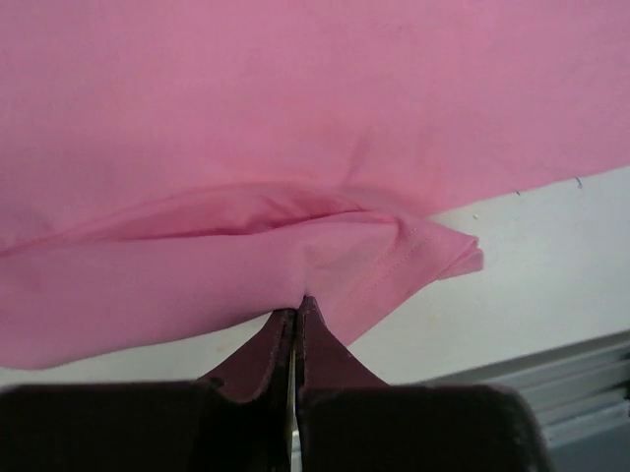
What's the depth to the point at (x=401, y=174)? 20.6 centimeters
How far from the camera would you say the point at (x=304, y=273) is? 18.9 centimeters
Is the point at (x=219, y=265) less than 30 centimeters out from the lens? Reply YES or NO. YES
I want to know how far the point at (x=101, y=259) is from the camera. 17.7 centimeters
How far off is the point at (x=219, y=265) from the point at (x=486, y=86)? 17.0 centimeters
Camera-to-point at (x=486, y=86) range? 20.6 centimeters
